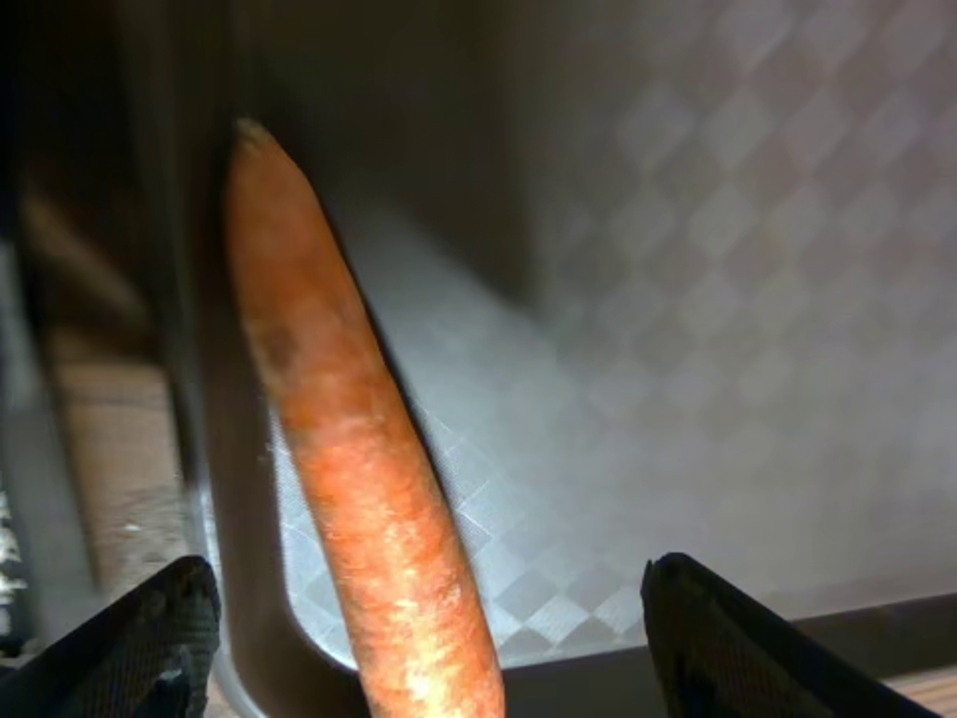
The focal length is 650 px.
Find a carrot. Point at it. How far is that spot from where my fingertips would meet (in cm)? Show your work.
Where the fingertips would meet: pixel (426, 589), depth ≈ 9.5 cm
Carrot: pixel (381, 517), depth ≈ 11.1 cm
Ahead = object depth − fingertip depth = 11.1 − 9.5 = 1.6 cm
Right of the fingertips ≈ -0.8 cm
Down from the fingertips ≈ -0.7 cm
Total distance = √(ahead² + right² + down²) = √(1.6² + (-0.8)² + (-0.7)²) = 1.9 cm
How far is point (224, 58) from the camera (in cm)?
10.1
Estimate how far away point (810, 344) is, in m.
0.145
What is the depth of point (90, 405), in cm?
11.6
